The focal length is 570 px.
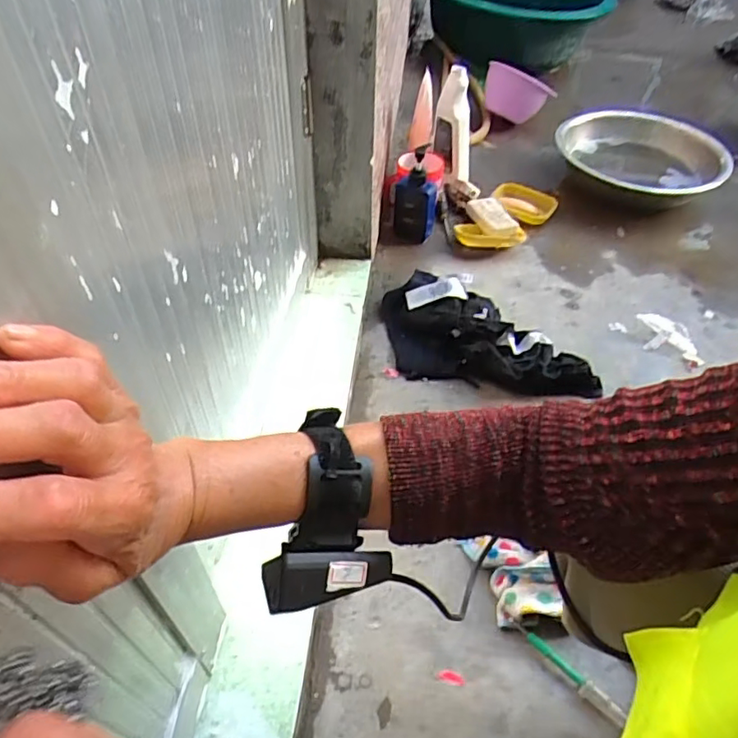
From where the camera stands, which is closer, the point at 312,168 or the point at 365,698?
the point at 365,698

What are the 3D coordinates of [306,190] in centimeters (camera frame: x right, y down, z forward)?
(-8.8, -25.4, 81.1)

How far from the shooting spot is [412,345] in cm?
84.5

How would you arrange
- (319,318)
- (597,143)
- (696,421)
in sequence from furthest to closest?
(597,143), (319,318), (696,421)

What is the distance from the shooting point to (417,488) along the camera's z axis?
31.3 centimetres

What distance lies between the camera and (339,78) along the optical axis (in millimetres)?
739

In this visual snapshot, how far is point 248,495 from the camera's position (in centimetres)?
29.0

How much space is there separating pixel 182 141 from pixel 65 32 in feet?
0.475

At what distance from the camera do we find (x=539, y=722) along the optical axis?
21.37 inches

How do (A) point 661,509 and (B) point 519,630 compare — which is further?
(B) point 519,630

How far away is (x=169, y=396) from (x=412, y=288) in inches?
20.61

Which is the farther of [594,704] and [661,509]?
[594,704]

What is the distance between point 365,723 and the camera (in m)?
0.537

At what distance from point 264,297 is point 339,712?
44.2 centimetres

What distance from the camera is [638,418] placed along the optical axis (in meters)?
0.289

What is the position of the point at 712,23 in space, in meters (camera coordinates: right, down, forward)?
(1.265, -1.271, 2.098)

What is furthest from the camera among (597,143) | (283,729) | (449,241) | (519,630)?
(597,143)

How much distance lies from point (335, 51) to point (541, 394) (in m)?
0.522

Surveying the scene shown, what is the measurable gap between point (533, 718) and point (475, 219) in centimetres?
79.1

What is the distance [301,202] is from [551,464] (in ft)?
1.939

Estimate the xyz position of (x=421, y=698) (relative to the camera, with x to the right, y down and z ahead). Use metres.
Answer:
(0.051, 0.320, 0.553)

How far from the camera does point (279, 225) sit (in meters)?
0.700

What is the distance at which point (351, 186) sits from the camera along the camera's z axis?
2.813 feet
